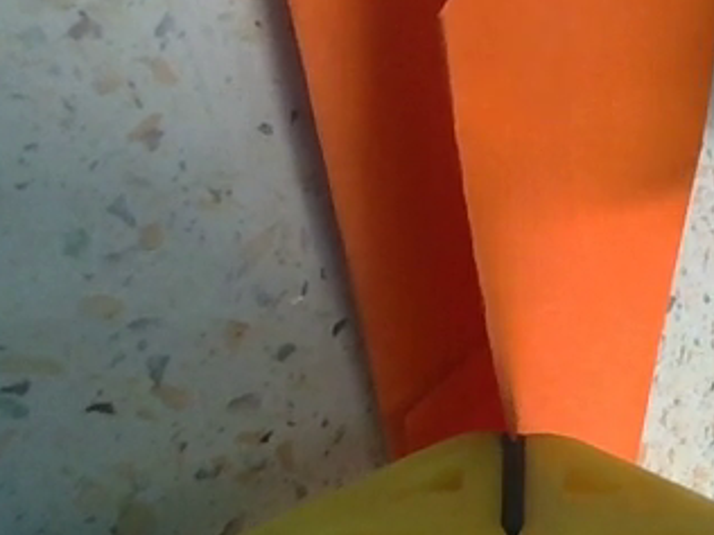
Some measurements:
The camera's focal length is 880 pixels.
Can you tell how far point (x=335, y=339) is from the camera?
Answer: 0.095 m
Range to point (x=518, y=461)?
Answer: 0.082 m
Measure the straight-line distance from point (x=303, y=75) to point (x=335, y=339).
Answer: 0.027 m
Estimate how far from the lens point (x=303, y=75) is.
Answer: 0.087 m
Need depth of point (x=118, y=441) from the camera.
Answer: 0.083 m
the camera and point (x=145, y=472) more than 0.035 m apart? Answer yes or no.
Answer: yes
